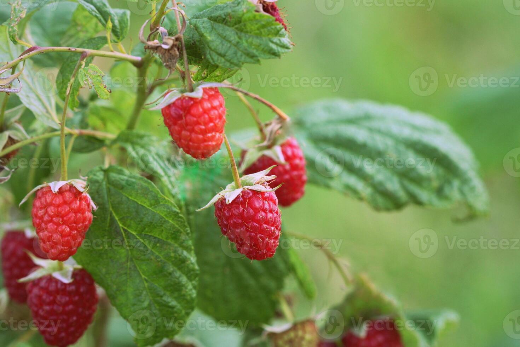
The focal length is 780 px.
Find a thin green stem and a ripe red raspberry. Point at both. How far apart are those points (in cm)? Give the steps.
Thin green stem: at (64, 116), depth: about 21.0 cm
Ripe red raspberry: at (61, 220), depth: about 20.5 cm
Gap in the image plane: about 2.8 cm
Depth gap = 21.0 - 20.5 = 0.5 cm
Straight-line distance = sqrt(gap in the image plane^2 + depth gap^2) = sqrt(2.8^2 + 0.5^2) = 2.8 cm
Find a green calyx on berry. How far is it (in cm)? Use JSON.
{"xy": [245, 184], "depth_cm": 21.7}
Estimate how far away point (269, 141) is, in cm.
24.7
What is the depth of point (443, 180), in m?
0.32
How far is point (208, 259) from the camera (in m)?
0.28
